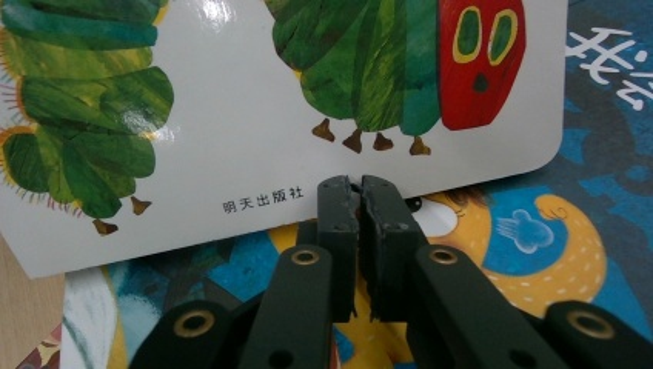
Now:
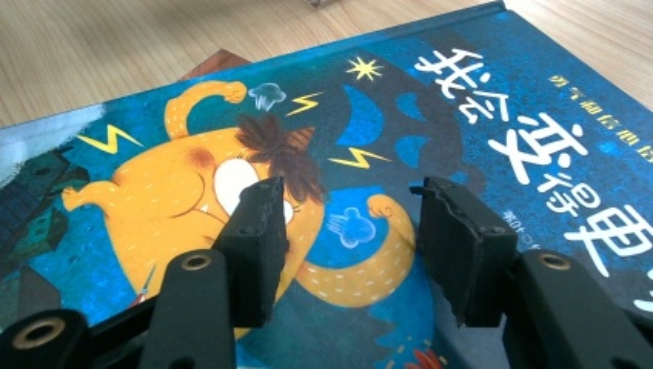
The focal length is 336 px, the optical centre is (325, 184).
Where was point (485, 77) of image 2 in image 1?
[641, 56]
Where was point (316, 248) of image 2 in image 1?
[491, 254]
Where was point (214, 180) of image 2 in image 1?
hidden
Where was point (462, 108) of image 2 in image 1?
[622, 93]
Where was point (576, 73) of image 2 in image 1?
out of view
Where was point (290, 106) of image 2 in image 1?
hidden
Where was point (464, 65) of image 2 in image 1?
[611, 45]
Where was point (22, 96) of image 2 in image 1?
hidden
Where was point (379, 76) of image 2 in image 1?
hidden
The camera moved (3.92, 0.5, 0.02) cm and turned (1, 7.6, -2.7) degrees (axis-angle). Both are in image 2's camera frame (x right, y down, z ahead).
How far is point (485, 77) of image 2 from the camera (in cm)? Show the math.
Match in image 1: (641, 56)
Lens distortion: small
With the camera's turn undone = (641, 56) rotated by (-1, -7.6, 2.7) degrees = (569, 88)
Disparity in x = 569 - 485 = 84 px
Pixels from centre = 569 - 325 = 244 px
Depth = (focal length × move right - pixels from centre × move ahead) / disparity = (336 × 3.92 - 244 × 0.02) / 84 = (1317.12 - 4.88) / 84 = 1312.24 / 84 = 15.6 cm
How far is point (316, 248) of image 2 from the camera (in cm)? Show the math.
Match in image 1: (491, 254)
Lens distortion: small
With the camera's turn undone = (491, 254) rotated by (-1, -7.6, 2.7) degrees = (436, 263)
Disparity in x = 436 - 316 = 120 px
Pixels from centre = 436 - 325 = 111 px
Depth = (focal length × move right - pixels from centre × move ahead) / disparity = (336 × 3.92 - 111 × 0.02) / 120 = (1317.12 - 2.22) / 120 = 1314.9 / 120 = 11.0 cm
